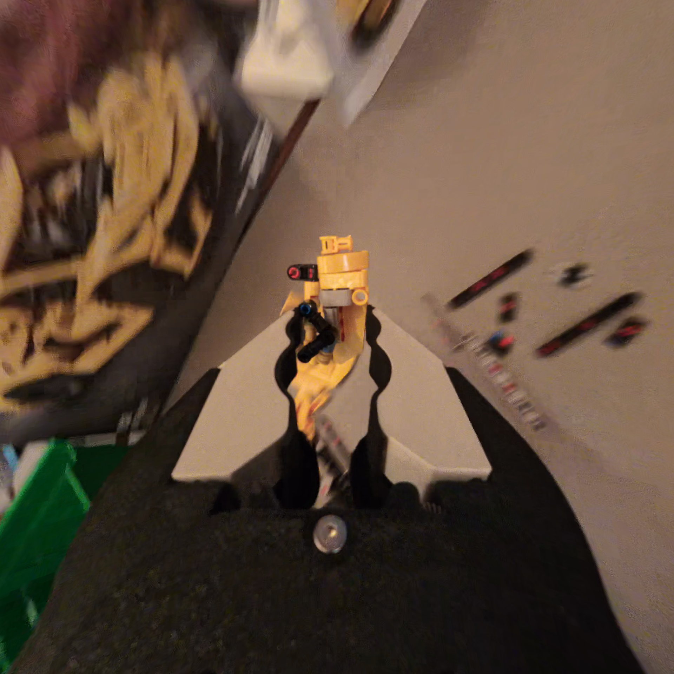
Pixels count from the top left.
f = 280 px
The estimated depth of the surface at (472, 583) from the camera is 4.4 cm.
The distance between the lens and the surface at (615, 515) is 18.4 cm.
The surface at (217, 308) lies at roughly 34.5 cm from the camera.
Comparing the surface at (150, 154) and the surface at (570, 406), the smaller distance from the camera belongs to the surface at (570, 406).
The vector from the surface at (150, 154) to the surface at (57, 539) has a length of 40.8 cm.
